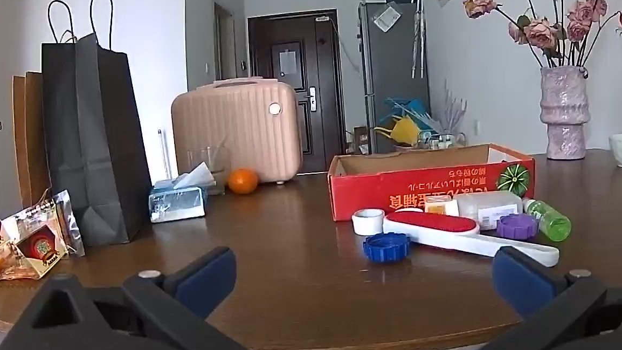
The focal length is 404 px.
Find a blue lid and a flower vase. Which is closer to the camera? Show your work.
Blue lid: at (385, 248), depth ≈ 42.9 cm
Flower vase: at (564, 113), depth ≈ 92.1 cm
Depths: 42.9 < 92.1
Answer: blue lid
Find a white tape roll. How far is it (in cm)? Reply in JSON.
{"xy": [368, 220], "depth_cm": 53.0}
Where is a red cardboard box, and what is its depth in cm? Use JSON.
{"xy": [433, 187], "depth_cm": 59.4}
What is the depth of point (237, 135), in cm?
88.8
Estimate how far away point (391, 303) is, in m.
0.341
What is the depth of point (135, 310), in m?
0.076
